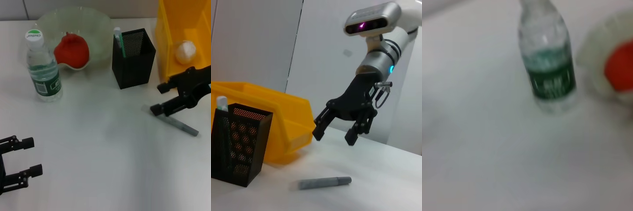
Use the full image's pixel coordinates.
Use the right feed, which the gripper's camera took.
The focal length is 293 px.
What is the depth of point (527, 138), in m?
0.39
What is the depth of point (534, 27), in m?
0.32
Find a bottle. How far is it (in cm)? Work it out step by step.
Position in the image: (548, 64)
Endpoints: (522, 56), (571, 50)
Apparent size = √((571 - 522)² + (56 - 50)²) = 49 px
Actual size ≈ 5.7 cm
Distance = focal length × actual size / apparent size = 293 × 5.7 / 49 = 34.1 cm
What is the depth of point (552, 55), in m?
0.33
